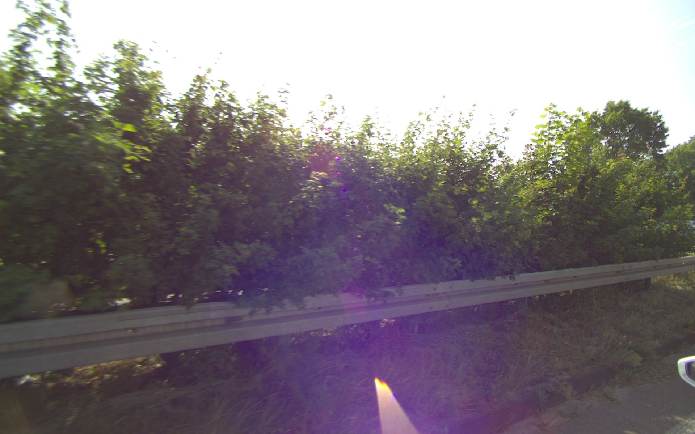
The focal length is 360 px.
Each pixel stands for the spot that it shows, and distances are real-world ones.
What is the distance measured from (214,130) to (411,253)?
211 centimetres

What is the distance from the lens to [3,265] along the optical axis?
211 cm

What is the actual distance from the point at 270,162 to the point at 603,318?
183 inches

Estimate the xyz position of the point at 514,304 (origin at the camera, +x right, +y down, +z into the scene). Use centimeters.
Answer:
(213, 105, 460)

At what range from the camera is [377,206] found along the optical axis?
299cm

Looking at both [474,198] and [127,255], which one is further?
[474,198]

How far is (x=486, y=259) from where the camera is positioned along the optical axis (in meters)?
3.75

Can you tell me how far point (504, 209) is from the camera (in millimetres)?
3655

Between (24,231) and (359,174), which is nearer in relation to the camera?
(24,231)

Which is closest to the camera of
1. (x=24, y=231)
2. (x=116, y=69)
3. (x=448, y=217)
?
(x=24, y=231)

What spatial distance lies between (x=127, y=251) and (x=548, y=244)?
479 cm

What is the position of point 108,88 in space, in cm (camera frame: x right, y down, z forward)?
(-150, -78, 222)

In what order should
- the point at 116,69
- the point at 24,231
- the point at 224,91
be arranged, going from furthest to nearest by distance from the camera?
the point at 224,91, the point at 116,69, the point at 24,231

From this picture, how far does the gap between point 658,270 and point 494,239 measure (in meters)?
4.78

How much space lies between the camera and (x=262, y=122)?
288 cm

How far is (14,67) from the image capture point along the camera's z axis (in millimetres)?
2347

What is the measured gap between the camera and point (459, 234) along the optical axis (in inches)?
139

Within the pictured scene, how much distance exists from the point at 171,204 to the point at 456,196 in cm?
263

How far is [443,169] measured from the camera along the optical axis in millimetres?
3805

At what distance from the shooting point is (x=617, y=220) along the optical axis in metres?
5.05

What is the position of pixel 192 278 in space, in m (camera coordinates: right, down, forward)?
(-0.98, 0.35, 2.22)

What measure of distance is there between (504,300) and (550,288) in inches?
25.5

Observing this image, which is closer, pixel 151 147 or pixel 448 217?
pixel 151 147
